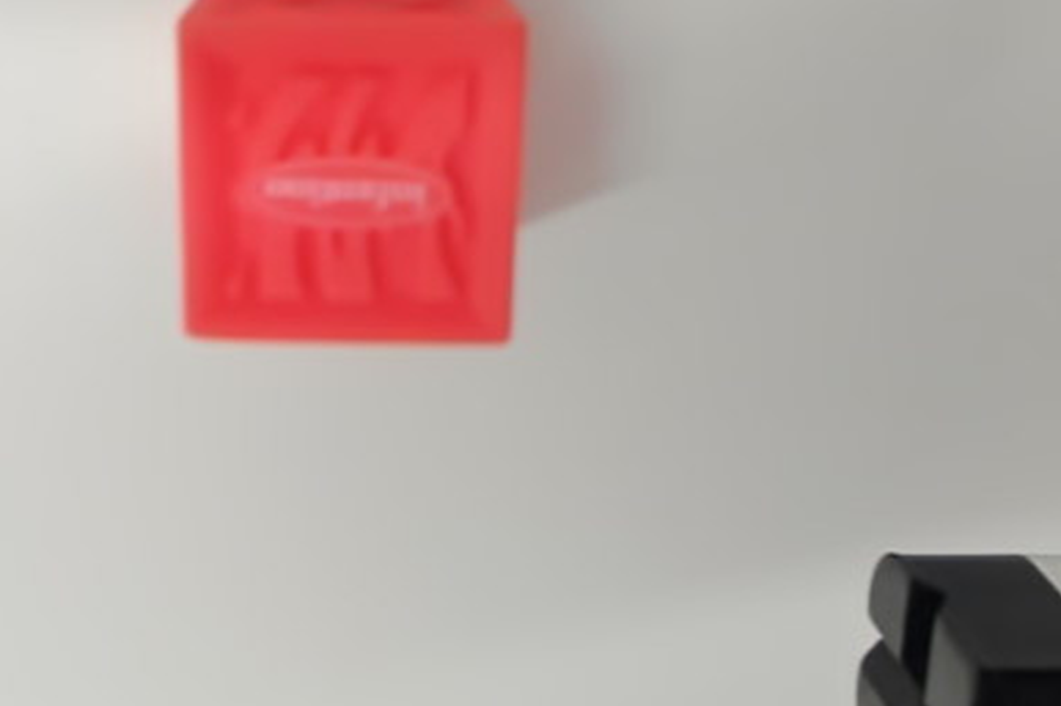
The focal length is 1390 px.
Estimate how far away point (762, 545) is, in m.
0.297
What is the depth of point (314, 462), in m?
0.292
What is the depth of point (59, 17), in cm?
26.5
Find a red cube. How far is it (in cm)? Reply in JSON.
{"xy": [350, 103], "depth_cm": 21.7}
